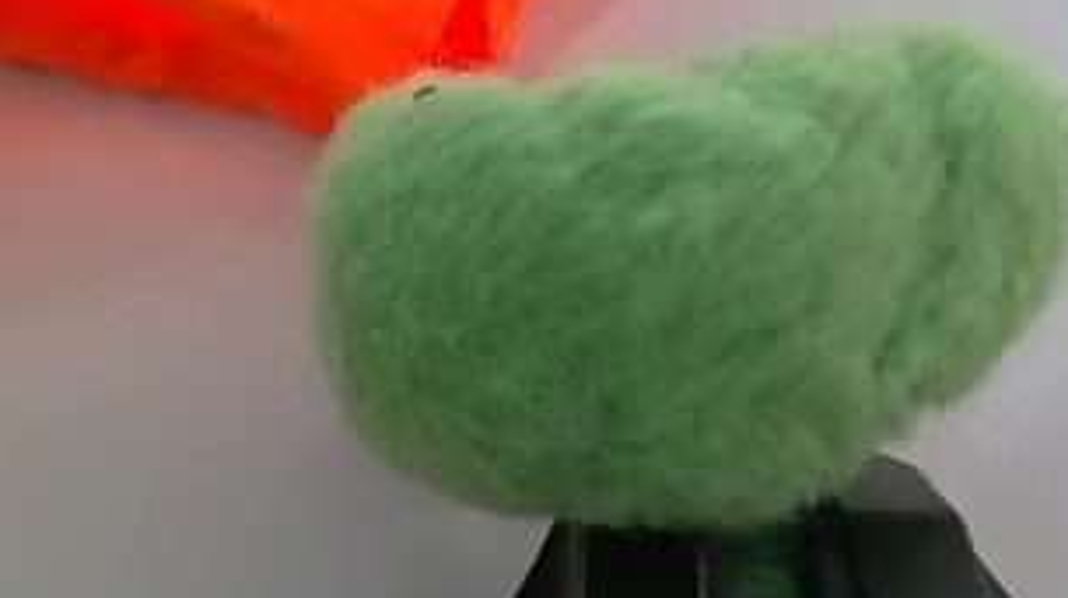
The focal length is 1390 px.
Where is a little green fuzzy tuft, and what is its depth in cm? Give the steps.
Pixel: (702, 274)
Edges: (689, 65), (742, 531)
Apparent size = sqrt((742 - 689)^2 + (531 - 65)^2) = 469 px
Actual size ≈ 2.4 cm
Depth = focal length * actual size / apparent size = 1390 * 2.4 / 469 = 7.1 cm
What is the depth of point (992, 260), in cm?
7.4
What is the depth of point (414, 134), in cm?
7.3
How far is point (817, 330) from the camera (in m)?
0.069
